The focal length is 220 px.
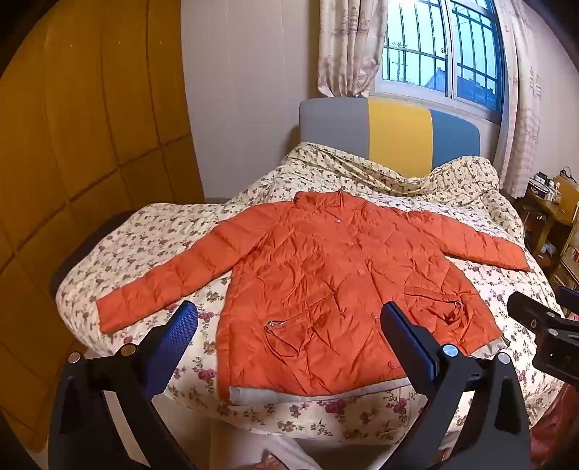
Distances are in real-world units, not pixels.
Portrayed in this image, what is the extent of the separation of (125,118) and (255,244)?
3.856 feet

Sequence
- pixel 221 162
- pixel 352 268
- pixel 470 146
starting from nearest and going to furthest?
pixel 352 268 < pixel 470 146 < pixel 221 162

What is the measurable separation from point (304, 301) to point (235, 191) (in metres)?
1.61

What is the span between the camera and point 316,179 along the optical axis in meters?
1.07

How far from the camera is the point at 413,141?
0.98 meters

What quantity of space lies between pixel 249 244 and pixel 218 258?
0.08 meters

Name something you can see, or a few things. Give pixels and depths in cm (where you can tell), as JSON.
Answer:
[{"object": "wooden wardrobe", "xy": [72, 144]}, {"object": "orange quilted jacket", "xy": [325, 282], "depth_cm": 38.7}]

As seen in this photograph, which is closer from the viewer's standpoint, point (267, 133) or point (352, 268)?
point (352, 268)

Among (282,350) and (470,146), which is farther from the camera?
(470,146)

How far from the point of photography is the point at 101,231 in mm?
743

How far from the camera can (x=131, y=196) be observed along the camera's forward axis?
3.465 ft

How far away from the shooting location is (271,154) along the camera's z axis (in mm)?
1550

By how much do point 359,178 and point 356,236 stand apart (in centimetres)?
70.0

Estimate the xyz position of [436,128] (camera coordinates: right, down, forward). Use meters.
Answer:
(0.821, -0.632, 0.930)

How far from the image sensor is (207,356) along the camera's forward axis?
31.1 cm

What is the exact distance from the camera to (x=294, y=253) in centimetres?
45.4

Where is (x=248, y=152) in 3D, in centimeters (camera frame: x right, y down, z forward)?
(-31.6, -67.8, 157.3)

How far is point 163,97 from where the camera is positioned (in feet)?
3.62
